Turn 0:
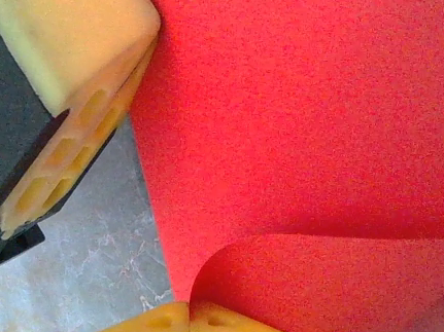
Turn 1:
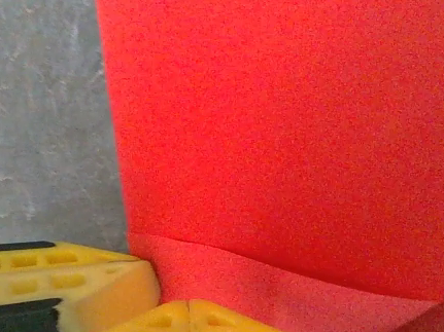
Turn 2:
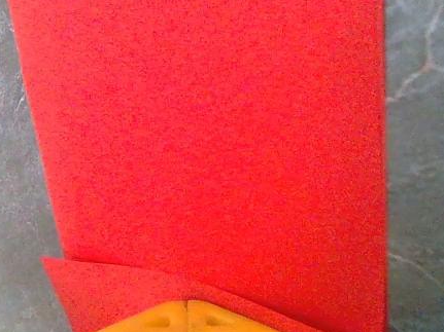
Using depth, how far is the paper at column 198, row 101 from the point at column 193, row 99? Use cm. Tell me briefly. That's roughly 0.1 centimeters.
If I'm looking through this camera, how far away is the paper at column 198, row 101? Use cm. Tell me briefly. I'd say 7.7 centimeters.
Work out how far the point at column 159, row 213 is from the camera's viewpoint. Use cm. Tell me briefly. Somewhere near 9.1 centimeters.
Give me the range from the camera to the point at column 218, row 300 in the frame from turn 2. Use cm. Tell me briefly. I'd say 8.5 centimeters.
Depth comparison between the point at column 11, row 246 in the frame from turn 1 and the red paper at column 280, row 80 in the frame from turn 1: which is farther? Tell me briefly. The farther one is the point at column 11, row 246 in the frame from turn 1.
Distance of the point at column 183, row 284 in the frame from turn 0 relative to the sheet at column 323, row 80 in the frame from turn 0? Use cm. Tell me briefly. My estimate is 7.5 centimeters.
